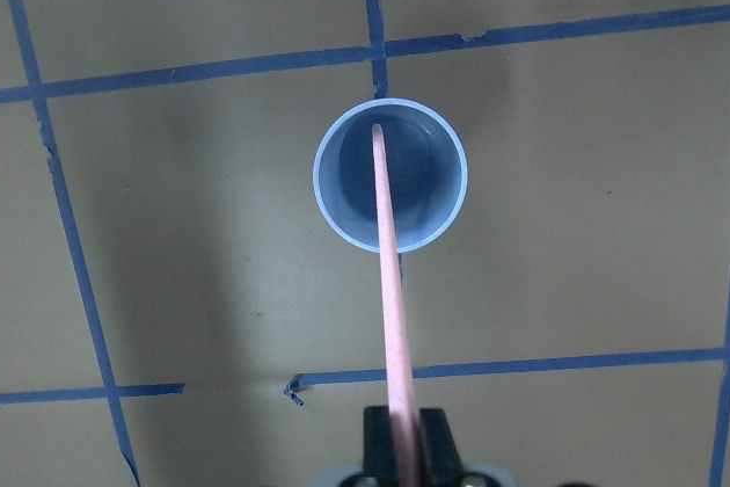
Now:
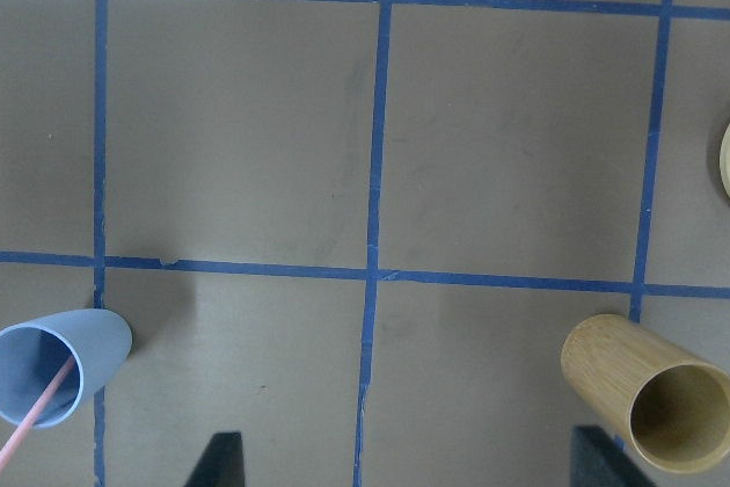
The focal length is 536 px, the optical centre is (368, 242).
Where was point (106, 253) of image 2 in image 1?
[386, 37]
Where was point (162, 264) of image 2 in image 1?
[465, 41]
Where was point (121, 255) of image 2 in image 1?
[407, 37]
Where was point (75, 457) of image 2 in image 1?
[369, 314]
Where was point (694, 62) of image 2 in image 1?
out of view
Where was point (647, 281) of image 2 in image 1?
out of view
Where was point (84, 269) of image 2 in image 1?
[358, 66]
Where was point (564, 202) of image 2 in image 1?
out of view
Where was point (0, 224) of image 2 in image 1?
[239, 20]
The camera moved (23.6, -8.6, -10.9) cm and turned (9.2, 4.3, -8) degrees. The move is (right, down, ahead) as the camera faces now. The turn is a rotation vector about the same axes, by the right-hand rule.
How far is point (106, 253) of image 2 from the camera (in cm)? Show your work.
Same point in image 1: (386, 37)
Lens distortion: small
Corrected for the turn = (386, 37) rotated by (-9.2, -4.3, 8) degrees = (367, 132)
Parallax in x = 367 - 106 = 261 px
Pixels from centre = 367 - 368 = -1 px
Depth = (focal length * move right - pixels from centre * move ahead) / parallax = (536 * 23.6 - (-1) * (-10.9)) / 261 = (12649.6 - 10.9) / 261 = 12638.7 / 261 = 48.4 cm
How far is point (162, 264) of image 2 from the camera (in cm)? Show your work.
Same point in image 1: (465, 41)
Lens distortion: small
Corrected for the turn = (465, 41) rotated by (-9.2, -4.3, 8) degrees = (440, 148)
Parallax in x = 440 - 162 = 278 px
Pixels from centre = 440 - 368 = 72 px
Depth = (focal length * move right - pixels from centre * move ahead) / parallax = (536 * 23.6 - 72 * (-10.9)) / 278 = (12649.6 - (-784.8)) / 278 = 13434.4 / 278 = 48.3 cm
